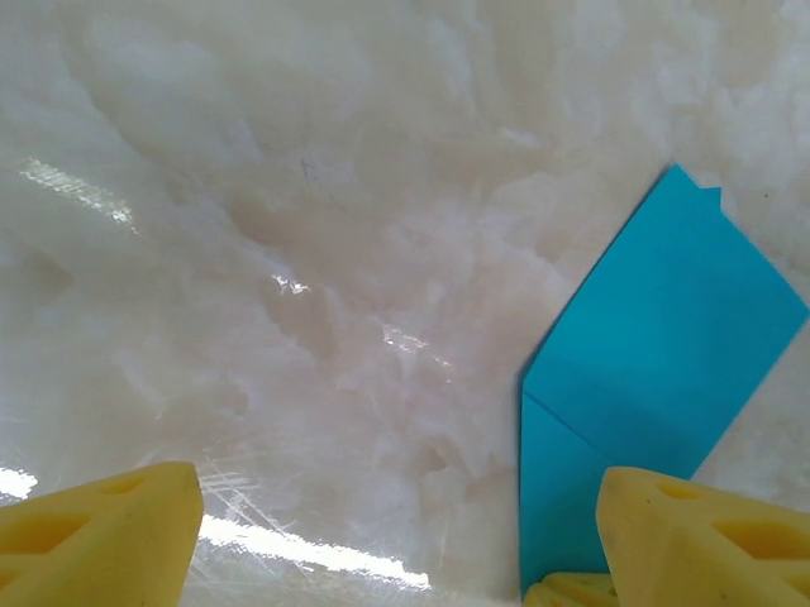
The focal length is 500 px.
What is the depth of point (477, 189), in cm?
15.5
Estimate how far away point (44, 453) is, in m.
0.13
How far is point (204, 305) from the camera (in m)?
0.13
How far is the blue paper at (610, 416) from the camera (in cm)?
19.7
